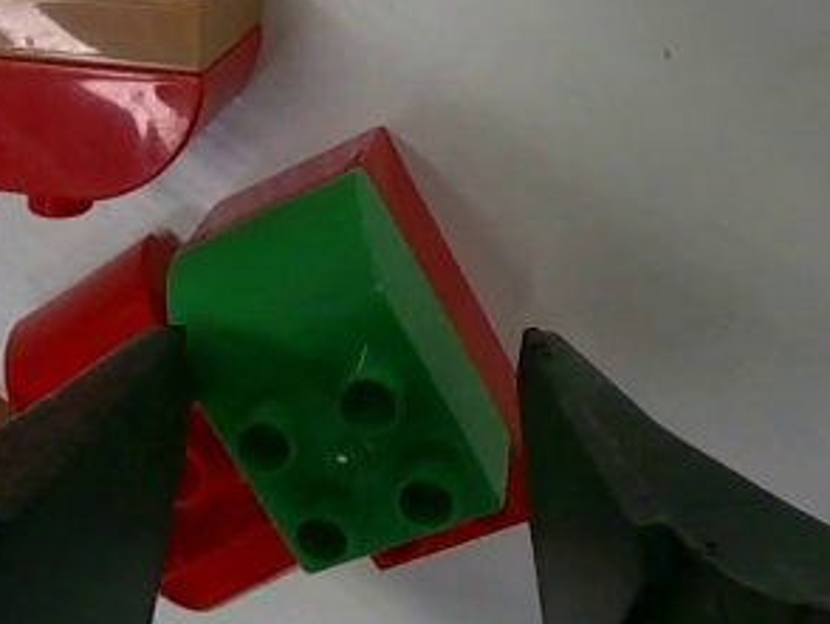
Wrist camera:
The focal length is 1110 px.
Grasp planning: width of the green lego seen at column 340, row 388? ~1.3 in
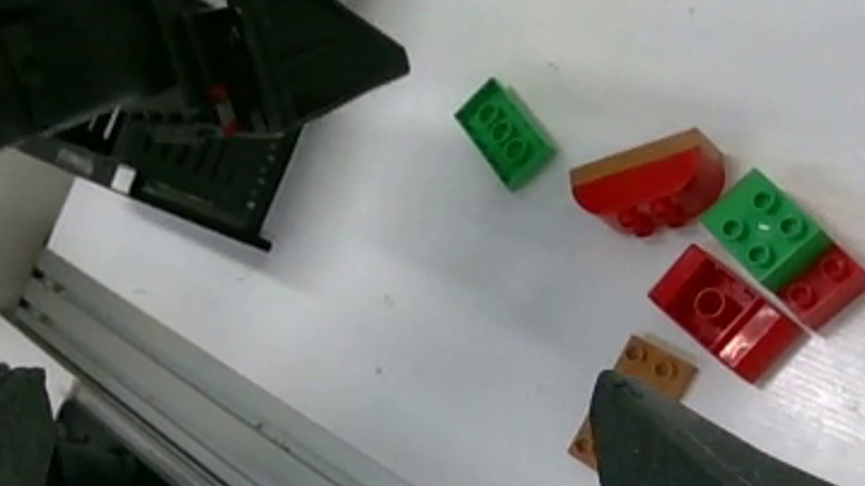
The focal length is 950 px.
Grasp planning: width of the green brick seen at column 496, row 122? ~1.3 in
